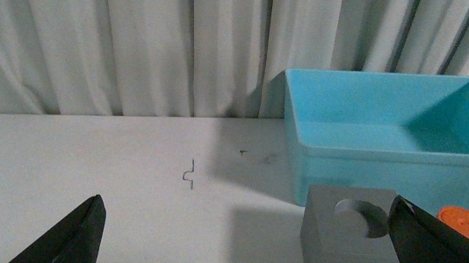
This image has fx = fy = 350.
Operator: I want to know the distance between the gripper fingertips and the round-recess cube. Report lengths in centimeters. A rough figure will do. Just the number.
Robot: 25
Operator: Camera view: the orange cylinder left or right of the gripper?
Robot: right
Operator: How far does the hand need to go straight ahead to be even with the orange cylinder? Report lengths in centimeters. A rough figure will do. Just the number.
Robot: 16
